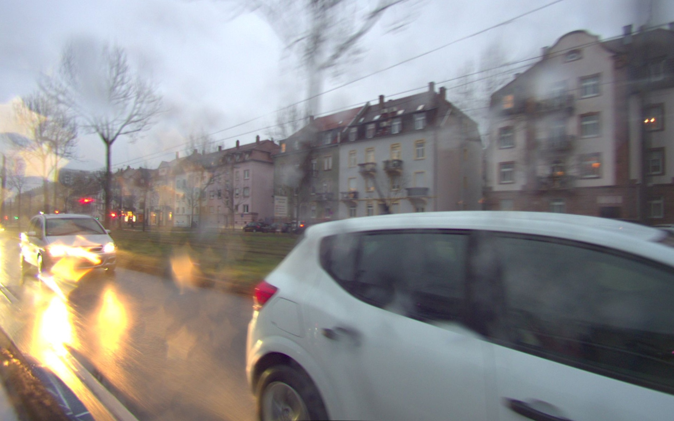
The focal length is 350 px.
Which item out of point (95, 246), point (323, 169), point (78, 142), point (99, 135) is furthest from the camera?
point (323, 169)

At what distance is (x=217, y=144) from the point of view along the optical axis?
3411cm

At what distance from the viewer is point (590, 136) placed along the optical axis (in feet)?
98.3

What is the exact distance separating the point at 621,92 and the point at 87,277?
11529 mm

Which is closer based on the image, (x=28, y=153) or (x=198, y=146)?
(x=28, y=153)

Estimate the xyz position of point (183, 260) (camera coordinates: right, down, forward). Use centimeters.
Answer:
(-447, 149, 1057)

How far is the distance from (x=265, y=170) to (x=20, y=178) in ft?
119

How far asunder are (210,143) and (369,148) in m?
20.9

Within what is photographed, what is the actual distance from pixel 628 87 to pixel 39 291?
40.1 ft

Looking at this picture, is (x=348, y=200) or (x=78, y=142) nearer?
(x=78, y=142)

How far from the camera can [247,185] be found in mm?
63166

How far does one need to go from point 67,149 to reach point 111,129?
1336 centimetres

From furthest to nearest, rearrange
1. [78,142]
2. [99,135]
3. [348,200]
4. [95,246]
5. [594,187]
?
[348,200]
[594,187]
[78,142]
[99,135]
[95,246]

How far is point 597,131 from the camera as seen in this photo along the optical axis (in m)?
29.7

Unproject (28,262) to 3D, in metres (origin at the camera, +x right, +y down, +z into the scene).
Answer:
(-8.20, 1.41, 9.46)

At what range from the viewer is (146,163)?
42297mm

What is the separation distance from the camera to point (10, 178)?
32300mm

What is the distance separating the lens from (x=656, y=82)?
3.53 meters

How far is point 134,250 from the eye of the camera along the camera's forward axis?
14157 mm

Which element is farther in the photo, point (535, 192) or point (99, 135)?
point (535, 192)

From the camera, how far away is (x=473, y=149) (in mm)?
46233

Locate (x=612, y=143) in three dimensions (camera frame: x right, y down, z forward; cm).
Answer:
(2315, -526, 2890)

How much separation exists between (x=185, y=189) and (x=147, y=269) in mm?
74539
